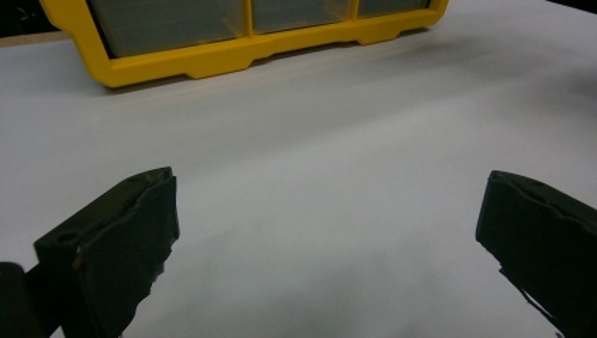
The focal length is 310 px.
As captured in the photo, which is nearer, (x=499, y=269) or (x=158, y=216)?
(x=158, y=216)

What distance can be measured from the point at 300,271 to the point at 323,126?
4.64 inches

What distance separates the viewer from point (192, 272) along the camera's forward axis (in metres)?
0.141

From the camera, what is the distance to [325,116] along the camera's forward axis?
0.781 ft

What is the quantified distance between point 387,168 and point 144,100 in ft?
0.637

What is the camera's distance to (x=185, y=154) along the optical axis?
19.9 centimetres

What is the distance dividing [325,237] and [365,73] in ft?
0.631

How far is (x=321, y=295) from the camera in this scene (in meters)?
0.137

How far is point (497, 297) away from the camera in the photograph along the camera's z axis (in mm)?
139

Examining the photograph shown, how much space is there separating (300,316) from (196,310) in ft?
0.146

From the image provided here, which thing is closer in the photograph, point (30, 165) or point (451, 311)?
point (451, 311)

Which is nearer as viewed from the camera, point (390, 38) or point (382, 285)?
point (382, 285)

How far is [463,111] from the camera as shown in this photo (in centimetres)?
25.2

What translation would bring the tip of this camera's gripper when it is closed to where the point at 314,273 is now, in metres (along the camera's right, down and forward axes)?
(-0.002, 0.043, 0.031)

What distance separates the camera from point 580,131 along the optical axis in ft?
0.786

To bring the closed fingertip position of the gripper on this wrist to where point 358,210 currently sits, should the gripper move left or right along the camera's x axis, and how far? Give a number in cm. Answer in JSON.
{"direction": "right", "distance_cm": 2.4}

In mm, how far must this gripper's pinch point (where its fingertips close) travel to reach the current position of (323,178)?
77

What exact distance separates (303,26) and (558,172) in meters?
0.246

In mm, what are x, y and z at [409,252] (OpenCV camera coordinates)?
(57, 43, 154)

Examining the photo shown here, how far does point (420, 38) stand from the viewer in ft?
1.203

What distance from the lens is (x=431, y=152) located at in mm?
212

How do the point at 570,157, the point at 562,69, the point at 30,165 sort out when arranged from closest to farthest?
the point at 30,165, the point at 570,157, the point at 562,69

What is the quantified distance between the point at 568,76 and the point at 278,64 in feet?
0.970

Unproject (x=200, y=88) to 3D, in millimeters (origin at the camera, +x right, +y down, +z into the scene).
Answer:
(-82, -69, 260)

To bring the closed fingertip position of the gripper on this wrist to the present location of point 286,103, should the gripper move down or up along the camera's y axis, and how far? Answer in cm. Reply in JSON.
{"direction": "up", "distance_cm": 6.0}

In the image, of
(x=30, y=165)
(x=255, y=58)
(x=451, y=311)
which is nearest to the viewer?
(x=451, y=311)

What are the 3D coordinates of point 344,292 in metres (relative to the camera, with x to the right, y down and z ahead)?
(0.021, 0.056, 0.138)
